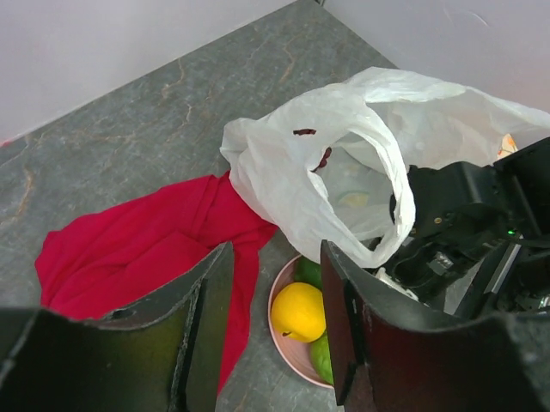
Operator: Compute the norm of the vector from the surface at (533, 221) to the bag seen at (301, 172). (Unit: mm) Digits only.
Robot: 199
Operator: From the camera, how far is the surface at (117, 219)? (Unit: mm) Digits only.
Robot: 486
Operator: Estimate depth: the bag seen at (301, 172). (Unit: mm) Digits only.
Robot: 344
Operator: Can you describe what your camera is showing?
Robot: My gripper's dark fingers are over a grey marbled surface with a red cloth, a white plastic bag, a pinkish bowl holding yellow and green fruit, and another black robotic device on the right.
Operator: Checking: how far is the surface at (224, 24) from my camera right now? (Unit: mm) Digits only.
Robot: 706
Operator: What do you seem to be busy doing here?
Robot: Probably moving fruit between the bowl and the bag
